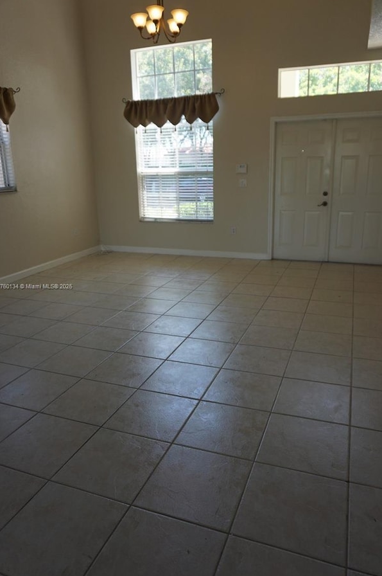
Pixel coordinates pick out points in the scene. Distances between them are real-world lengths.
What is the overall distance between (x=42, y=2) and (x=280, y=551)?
6.20m

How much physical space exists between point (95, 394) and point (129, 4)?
554cm

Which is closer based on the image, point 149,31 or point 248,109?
point 149,31

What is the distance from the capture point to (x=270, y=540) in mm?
1525

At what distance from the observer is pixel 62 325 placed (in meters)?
3.64

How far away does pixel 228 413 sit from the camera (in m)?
2.30

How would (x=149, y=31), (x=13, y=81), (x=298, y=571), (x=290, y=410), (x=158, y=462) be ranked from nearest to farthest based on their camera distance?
(x=298, y=571) < (x=158, y=462) < (x=290, y=410) < (x=149, y=31) < (x=13, y=81)

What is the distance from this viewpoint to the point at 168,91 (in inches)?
232

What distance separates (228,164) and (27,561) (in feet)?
17.1

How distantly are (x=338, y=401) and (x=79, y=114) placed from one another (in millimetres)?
5511

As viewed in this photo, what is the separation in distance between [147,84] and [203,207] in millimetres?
1928

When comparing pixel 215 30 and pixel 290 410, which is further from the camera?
pixel 215 30

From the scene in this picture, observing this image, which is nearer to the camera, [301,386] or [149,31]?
[301,386]

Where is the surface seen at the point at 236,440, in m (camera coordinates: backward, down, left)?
(-2.08, 0.76, -0.23)

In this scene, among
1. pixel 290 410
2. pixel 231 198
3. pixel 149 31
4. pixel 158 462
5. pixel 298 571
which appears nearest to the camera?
pixel 298 571

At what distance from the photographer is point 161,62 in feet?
19.2

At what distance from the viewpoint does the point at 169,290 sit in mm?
4584

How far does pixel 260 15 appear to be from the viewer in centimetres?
519

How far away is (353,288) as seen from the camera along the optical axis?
14.8 ft

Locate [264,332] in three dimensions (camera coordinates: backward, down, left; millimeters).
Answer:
(-3391, 358, -596)

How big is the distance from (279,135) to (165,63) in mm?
1916

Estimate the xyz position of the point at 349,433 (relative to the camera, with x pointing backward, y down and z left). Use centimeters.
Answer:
(-210, 74, -80)

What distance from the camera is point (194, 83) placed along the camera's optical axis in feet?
18.9
